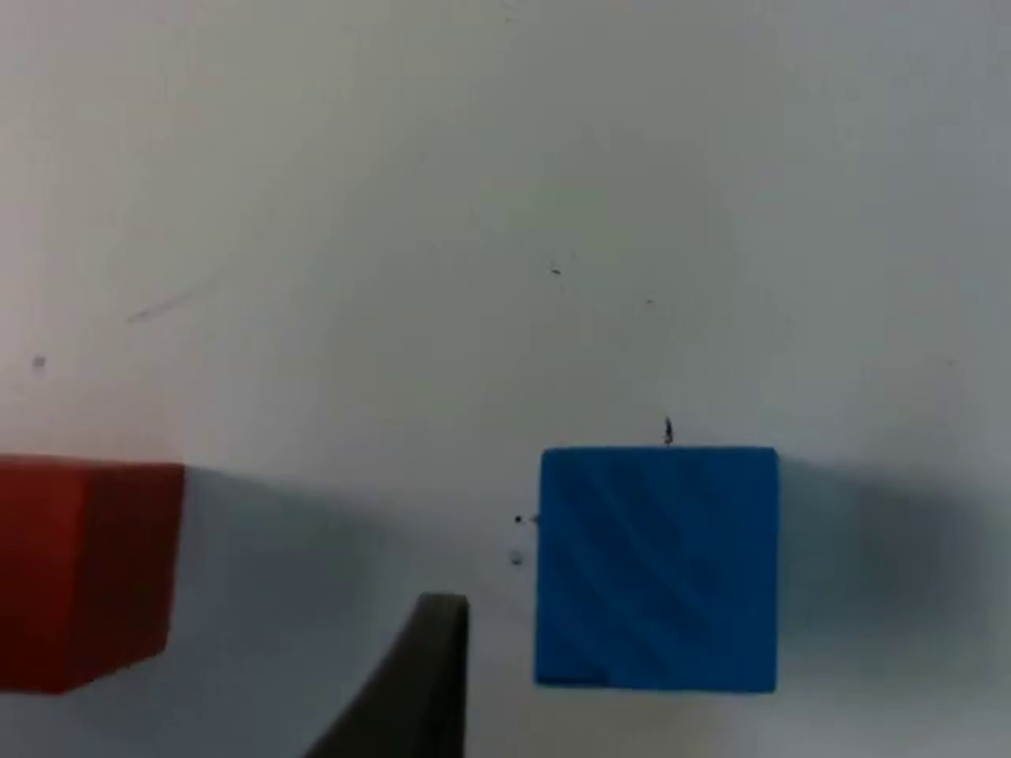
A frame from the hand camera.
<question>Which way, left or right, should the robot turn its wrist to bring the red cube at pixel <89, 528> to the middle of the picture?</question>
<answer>left</answer>
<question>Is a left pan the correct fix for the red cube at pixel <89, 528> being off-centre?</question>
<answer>yes</answer>
